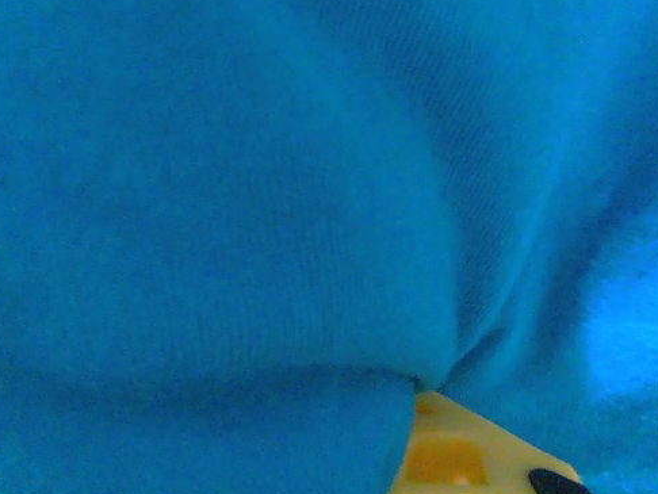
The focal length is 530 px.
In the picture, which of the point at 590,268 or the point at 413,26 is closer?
the point at 413,26

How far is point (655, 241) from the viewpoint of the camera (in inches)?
3.67

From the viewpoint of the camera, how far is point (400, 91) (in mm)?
77

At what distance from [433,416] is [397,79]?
0.05 m

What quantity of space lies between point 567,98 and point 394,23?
0.03 metres

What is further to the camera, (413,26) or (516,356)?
(516,356)

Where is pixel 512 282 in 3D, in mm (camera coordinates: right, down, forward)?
(31, 6, 91)

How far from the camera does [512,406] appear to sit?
10.5 centimetres

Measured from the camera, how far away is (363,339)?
0.253 feet

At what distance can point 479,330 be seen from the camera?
92 millimetres

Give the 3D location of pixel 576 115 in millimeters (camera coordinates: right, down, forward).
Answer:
(40, -21, 85)

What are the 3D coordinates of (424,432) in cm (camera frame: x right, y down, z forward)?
(1.3, 2.5, 7.4)

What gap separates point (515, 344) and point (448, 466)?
3.5 cm

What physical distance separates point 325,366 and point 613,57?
0.07m

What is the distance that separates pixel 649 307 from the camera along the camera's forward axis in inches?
3.79

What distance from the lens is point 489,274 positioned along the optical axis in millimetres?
89

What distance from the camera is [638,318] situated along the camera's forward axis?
0.318 feet

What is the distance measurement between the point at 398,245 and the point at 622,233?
0.04 m

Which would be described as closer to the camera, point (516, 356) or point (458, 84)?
point (458, 84)

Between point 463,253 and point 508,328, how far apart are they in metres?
0.02

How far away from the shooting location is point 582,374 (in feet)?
0.33
